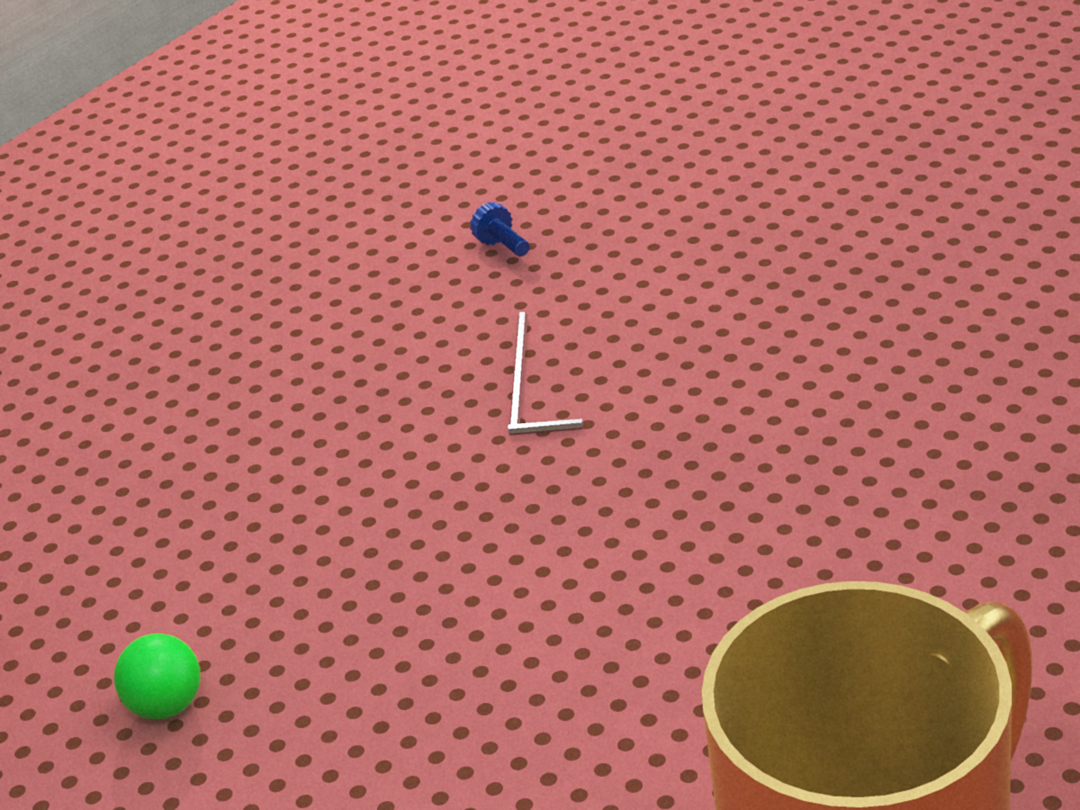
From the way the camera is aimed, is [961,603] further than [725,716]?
Yes

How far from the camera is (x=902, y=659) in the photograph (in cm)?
54.5

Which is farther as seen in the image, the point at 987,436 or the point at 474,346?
the point at 474,346

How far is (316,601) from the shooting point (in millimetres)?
727

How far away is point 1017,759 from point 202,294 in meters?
0.441

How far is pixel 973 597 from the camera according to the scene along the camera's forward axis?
68.3 centimetres

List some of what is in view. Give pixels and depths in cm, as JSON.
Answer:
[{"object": "bolt", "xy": [497, 229], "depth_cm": 88.5}, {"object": "hex key", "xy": [517, 392], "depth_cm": 80.3}]

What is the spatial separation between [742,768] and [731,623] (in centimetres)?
20.0

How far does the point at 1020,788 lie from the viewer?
2.018 feet

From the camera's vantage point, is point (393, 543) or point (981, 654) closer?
point (981, 654)

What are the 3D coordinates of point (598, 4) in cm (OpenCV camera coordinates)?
(3.2, -21.7, 107.1)

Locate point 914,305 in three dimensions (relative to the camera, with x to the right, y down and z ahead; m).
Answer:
(0.156, -0.041, 0.819)

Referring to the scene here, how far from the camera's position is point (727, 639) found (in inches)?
20.68

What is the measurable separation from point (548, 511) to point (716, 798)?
0.241 meters

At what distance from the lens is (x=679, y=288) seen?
852 mm

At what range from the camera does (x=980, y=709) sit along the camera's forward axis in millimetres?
528

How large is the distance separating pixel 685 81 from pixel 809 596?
19.91 inches

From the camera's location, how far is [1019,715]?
57.6 cm
